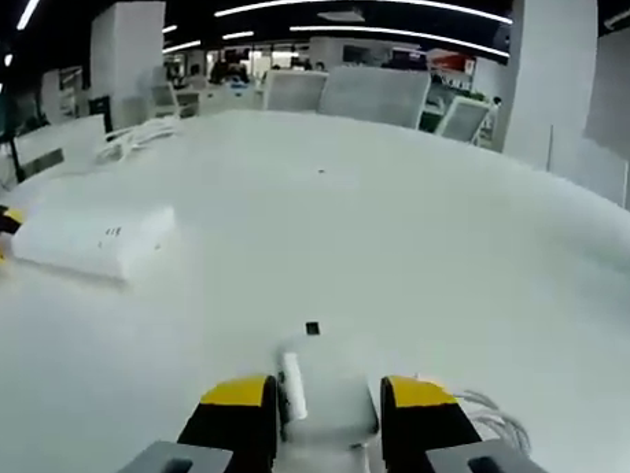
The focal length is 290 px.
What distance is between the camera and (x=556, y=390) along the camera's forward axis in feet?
0.406

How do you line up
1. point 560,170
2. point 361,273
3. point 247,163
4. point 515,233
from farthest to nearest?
point 560,170 → point 247,163 → point 515,233 → point 361,273

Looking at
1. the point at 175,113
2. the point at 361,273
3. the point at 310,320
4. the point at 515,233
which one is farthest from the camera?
the point at 175,113

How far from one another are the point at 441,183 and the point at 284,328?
364mm

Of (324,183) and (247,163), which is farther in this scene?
(247,163)

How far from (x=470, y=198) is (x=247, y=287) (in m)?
0.349

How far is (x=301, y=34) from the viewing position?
3927mm

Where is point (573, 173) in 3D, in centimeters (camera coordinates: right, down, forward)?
(214.0, -57.8, 167.2)

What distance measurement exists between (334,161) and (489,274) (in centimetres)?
30.6

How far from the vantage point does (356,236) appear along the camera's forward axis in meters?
0.272

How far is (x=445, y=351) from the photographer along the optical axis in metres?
0.162

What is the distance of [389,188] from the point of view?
1.251 feet

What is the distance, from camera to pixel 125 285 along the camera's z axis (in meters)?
0.191

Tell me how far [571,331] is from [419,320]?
156 millimetres

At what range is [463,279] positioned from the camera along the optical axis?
0.229 m

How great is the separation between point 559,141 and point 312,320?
260.2cm

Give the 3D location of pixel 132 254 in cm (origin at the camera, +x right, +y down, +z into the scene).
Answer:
(-14.5, 1.2, 19.8)

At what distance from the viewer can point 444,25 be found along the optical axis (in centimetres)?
320.9

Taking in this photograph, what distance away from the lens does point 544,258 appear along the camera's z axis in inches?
10.57

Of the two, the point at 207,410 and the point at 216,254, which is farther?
the point at 216,254

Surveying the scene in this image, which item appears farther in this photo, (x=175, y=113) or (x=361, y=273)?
(x=175, y=113)

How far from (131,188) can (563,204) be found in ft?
2.590

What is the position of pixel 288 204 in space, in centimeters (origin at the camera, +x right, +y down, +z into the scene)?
(-2.8, -3.5, 31.5)
